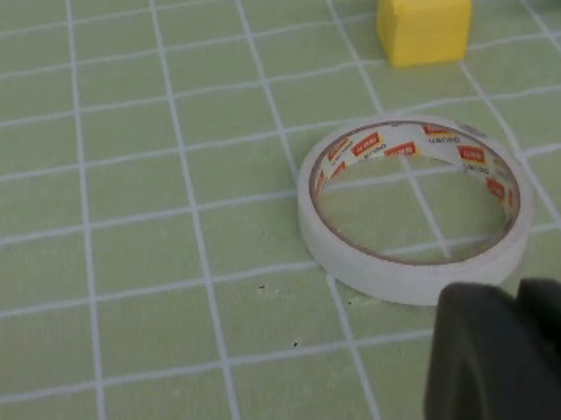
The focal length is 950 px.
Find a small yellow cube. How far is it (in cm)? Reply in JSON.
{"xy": [423, 11], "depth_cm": 48.7}
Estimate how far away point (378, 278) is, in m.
0.39
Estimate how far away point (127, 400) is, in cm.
37.3
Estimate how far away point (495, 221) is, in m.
0.42
